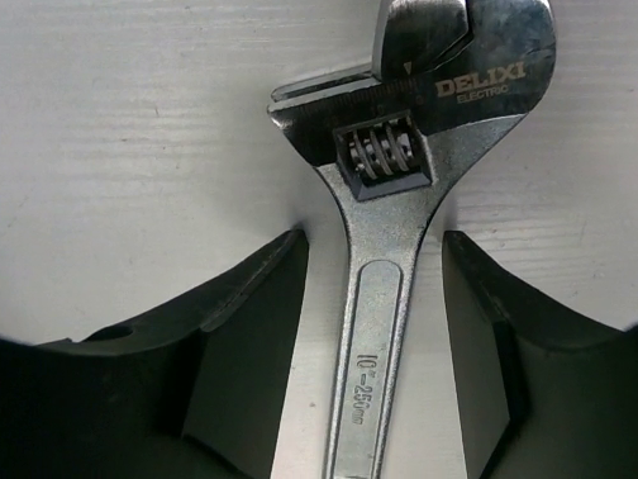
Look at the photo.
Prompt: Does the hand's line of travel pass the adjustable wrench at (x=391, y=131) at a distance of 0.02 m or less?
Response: no

